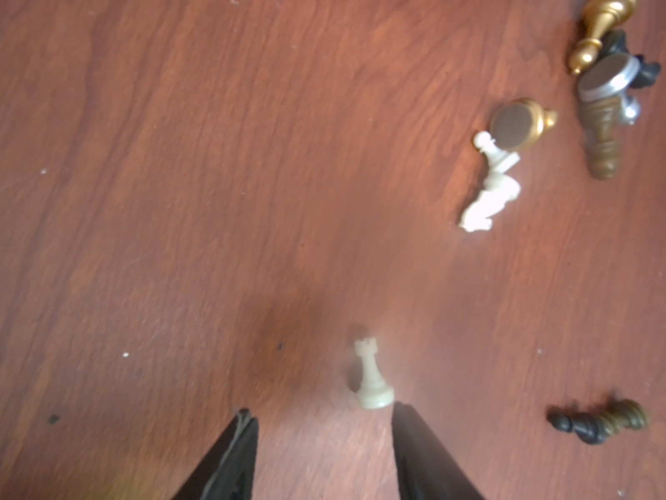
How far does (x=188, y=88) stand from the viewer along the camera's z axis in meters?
0.12

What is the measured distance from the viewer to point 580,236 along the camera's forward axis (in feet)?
0.57

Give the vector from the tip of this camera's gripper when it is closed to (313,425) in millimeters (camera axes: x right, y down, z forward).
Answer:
(-8, 27, 38)

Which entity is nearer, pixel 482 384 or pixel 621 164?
pixel 482 384

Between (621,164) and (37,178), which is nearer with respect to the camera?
(37,178)

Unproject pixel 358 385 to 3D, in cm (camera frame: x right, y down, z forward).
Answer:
(1.2, 6.3, 13.8)

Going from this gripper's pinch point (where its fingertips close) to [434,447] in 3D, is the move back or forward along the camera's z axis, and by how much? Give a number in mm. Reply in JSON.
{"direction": "back", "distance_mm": 23}

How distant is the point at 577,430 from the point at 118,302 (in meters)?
0.24

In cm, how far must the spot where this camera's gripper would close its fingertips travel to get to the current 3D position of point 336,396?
4.4

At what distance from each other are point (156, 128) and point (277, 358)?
0.11m

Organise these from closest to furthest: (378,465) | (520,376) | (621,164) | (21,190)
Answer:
1. (21,190)
2. (378,465)
3. (520,376)
4. (621,164)

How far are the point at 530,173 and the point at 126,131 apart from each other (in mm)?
210

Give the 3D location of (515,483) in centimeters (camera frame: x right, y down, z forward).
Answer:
(10.4, 12.5, 15.9)

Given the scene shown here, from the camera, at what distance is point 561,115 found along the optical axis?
6.78 inches

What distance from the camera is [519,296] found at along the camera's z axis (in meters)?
0.16

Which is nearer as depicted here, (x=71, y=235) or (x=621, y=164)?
(x=71, y=235)

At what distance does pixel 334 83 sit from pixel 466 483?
151 mm

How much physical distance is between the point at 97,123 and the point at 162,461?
5.41 inches

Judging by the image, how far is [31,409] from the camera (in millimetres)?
109

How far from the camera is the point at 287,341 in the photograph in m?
0.13

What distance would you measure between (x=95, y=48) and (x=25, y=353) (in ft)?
0.40

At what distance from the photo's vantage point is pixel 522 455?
0.16 metres

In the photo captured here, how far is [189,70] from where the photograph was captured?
12.5cm

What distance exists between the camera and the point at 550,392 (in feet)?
0.54

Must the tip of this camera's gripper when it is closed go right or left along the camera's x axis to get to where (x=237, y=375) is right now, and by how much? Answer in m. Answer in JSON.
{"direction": "left", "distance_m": 0.042}

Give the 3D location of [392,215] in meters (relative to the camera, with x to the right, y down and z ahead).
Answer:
(0.031, -0.016, 0.145)

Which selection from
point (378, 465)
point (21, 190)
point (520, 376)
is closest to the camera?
point (21, 190)
